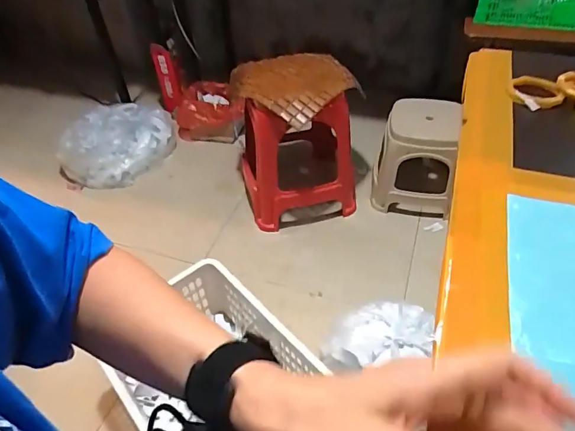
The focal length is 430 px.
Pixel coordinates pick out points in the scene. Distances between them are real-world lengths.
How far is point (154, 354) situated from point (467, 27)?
50.35 inches

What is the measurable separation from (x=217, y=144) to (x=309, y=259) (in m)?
0.665

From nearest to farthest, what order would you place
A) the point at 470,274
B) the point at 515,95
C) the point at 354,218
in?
1. the point at 470,274
2. the point at 515,95
3. the point at 354,218

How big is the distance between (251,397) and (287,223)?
1203 mm

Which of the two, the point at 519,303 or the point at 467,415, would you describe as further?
the point at 519,303

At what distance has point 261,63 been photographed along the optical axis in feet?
4.164

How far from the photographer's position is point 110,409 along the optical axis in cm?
88.2

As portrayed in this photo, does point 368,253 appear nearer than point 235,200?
Yes

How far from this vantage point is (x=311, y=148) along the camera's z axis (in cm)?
164.8

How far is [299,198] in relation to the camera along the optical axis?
4.293 ft

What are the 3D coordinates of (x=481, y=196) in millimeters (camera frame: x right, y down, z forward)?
(176, -17, 394)

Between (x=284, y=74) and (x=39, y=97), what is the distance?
1.346 meters

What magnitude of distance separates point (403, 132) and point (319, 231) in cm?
40.4

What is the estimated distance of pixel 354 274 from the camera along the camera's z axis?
124.7 centimetres

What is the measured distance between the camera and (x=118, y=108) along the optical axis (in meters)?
1.591

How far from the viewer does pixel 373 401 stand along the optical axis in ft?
0.653

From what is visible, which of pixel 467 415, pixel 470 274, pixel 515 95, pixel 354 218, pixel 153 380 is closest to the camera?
pixel 467 415

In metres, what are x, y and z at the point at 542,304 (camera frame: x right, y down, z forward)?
(0.184, 0.064, 0.314)

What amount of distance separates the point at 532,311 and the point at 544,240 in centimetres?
7.6

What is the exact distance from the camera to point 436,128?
52.48 inches

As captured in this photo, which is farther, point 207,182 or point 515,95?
point 207,182

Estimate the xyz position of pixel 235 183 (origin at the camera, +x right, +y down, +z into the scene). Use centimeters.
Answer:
(-18.3, -11.2, 154.0)

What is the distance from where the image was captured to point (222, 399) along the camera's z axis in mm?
233
